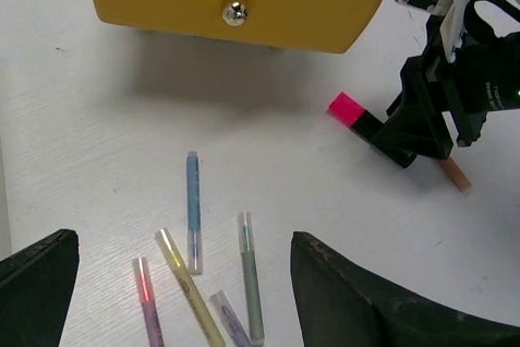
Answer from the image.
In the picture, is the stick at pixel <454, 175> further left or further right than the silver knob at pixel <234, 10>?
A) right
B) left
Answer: A) right
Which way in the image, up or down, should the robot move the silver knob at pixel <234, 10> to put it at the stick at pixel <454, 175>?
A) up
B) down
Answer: B) down
